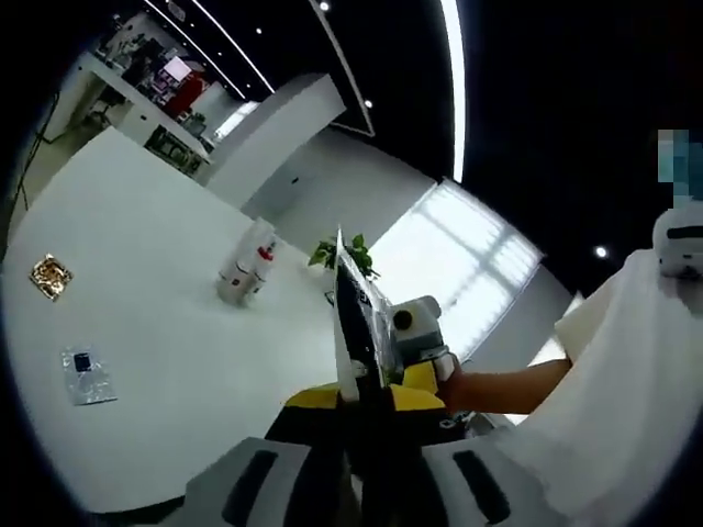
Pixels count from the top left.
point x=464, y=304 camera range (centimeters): 246.1
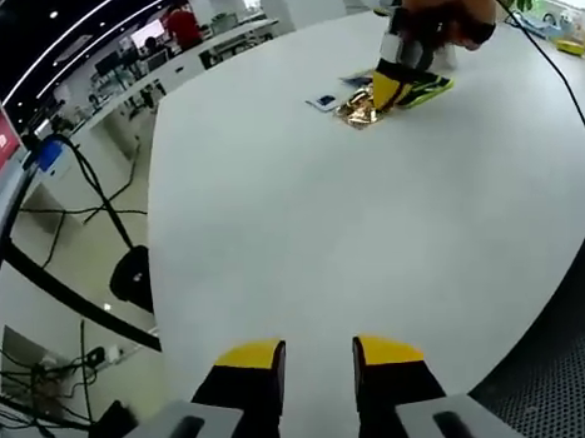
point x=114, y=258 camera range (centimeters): 163.8
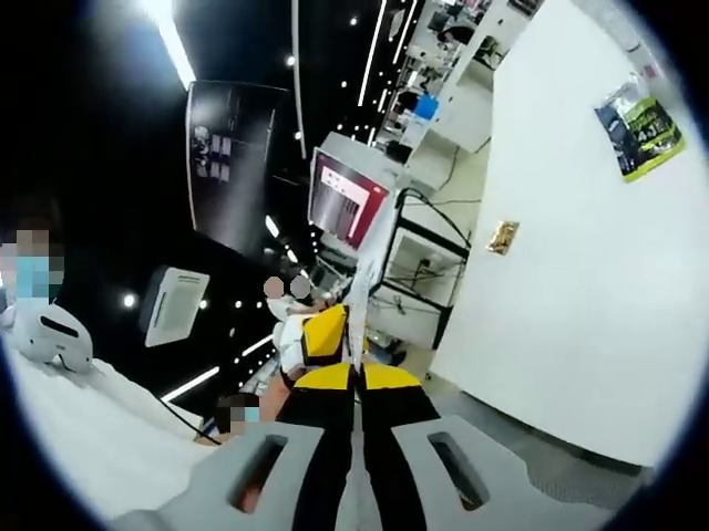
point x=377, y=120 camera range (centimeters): 516.5
